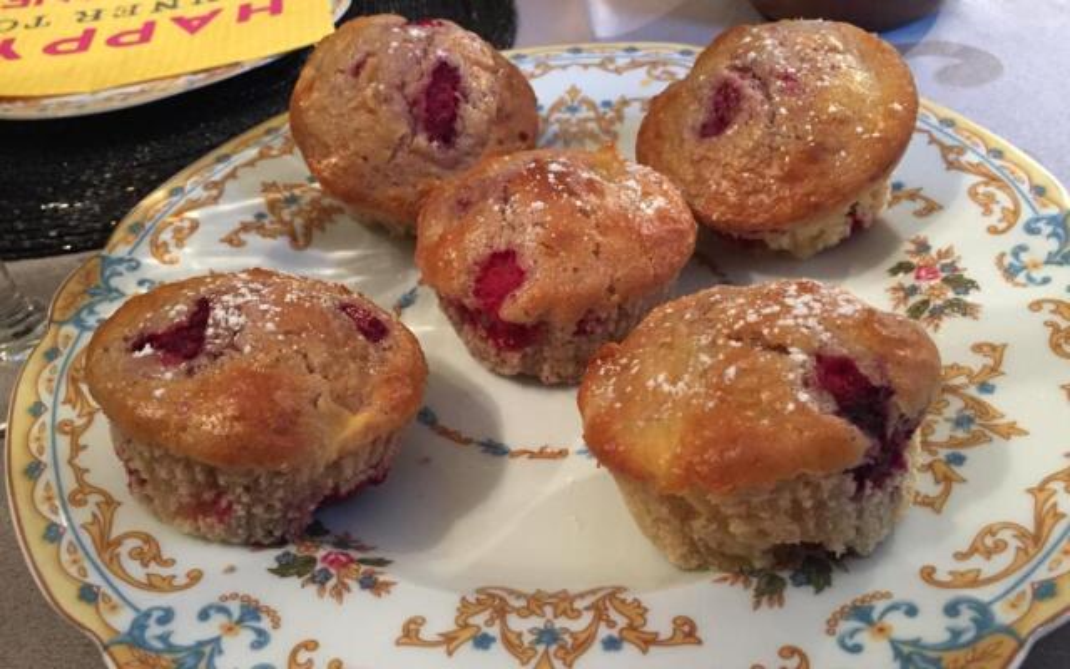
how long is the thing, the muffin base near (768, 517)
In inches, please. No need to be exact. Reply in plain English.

It comes to about 2 inches.

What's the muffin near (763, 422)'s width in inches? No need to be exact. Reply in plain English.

Around 3 inches, I'd say.

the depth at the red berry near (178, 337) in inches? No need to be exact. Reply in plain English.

Maybe 13 inches.

